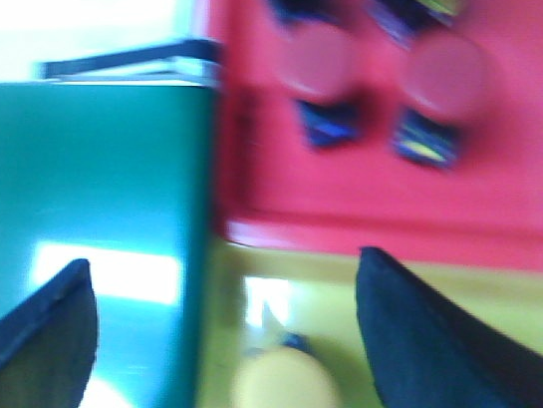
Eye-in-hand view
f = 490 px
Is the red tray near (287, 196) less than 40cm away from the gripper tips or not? Yes.
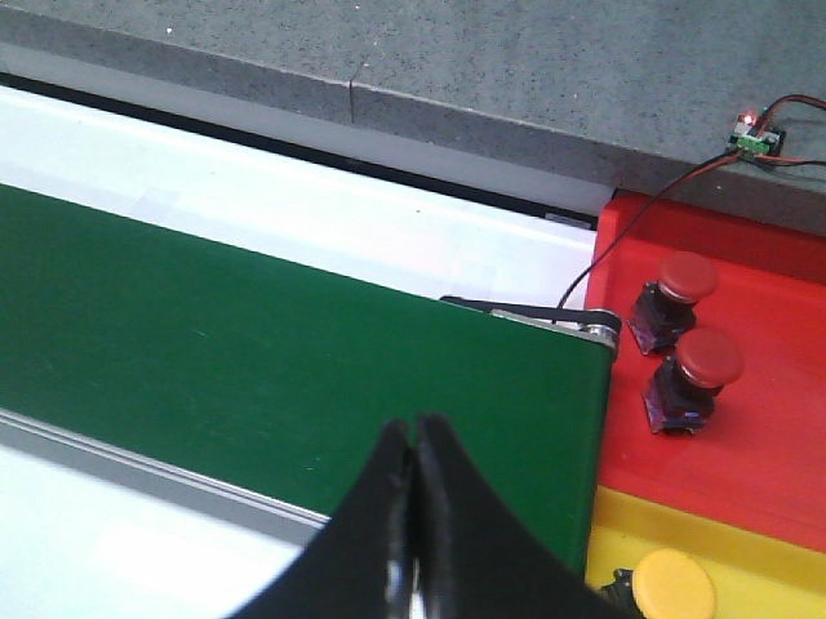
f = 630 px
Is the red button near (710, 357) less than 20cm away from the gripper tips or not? No.
